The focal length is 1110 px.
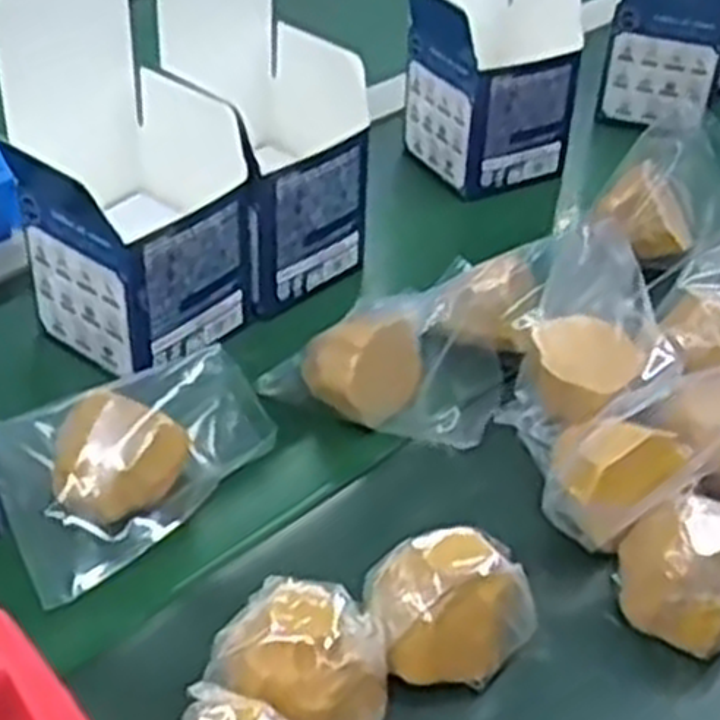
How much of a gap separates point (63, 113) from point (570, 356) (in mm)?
265

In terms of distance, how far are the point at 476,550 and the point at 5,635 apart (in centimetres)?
17.0

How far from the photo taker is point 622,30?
0.74 m

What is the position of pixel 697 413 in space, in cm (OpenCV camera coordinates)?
(15.2, 2.4, 49.8)

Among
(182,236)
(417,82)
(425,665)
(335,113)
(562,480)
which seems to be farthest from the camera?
(417,82)

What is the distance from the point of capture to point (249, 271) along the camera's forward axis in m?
0.58

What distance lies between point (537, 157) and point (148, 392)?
1.073 feet

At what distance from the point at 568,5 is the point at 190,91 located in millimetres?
262

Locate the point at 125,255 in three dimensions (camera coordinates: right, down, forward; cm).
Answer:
(-10.6, -4.8, 50.2)

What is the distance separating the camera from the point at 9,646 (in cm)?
32.4

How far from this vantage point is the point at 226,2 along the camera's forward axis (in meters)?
0.57

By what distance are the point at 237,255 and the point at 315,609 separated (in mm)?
223

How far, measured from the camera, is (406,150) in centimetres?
74.0

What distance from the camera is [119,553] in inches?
18.02

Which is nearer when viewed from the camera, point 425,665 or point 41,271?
point 425,665

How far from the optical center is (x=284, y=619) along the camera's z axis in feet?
1.27

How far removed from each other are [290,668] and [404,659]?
0.05 metres

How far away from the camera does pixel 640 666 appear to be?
44.1cm

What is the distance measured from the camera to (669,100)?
75.8 cm

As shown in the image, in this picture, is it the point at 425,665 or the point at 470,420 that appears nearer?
the point at 425,665

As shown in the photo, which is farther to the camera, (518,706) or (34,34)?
(34,34)

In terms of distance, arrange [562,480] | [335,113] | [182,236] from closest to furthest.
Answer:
1. [562,480]
2. [182,236]
3. [335,113]

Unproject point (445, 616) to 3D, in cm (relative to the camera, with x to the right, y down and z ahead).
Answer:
(3.1, 9.3, 40.7)
